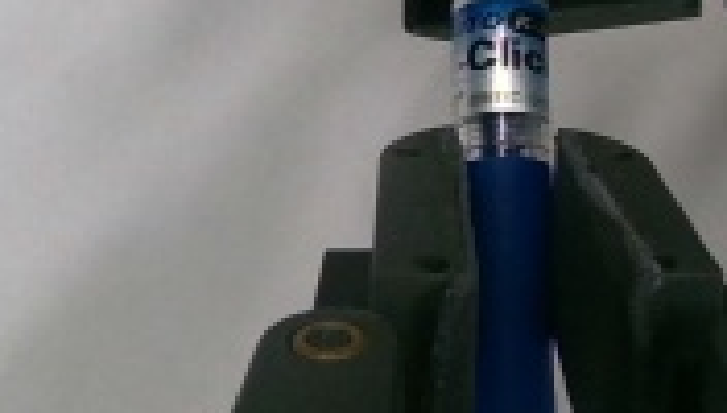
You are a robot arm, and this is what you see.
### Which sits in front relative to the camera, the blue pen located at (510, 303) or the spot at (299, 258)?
blue pen located at (510, 303)

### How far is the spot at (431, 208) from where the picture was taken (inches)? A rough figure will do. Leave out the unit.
3

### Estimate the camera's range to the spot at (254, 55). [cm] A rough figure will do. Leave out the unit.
17

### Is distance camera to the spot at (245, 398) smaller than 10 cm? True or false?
True

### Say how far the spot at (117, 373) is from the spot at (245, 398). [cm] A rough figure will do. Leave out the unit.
9

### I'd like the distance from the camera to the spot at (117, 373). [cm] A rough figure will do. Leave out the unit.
15

